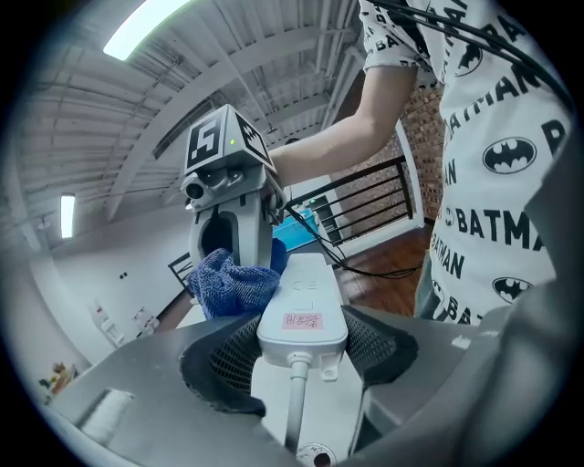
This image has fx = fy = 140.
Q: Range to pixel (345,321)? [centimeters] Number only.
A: 8.0
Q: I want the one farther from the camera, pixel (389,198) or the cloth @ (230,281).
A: pixel (389,198)
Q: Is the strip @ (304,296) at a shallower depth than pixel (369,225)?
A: yes
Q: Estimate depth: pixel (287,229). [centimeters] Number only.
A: 76.5
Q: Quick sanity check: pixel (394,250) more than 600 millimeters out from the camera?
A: yes
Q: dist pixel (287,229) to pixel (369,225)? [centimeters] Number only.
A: 149.9
